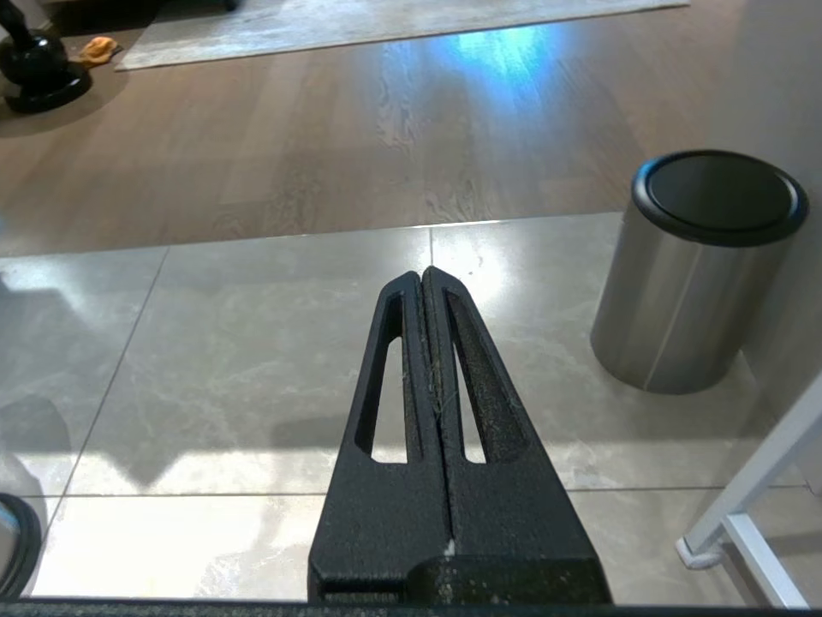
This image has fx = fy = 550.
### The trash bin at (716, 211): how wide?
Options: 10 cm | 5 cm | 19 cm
19 cm

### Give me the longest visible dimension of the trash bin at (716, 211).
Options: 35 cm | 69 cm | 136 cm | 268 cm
35 cm

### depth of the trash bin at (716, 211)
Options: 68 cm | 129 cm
68 cm

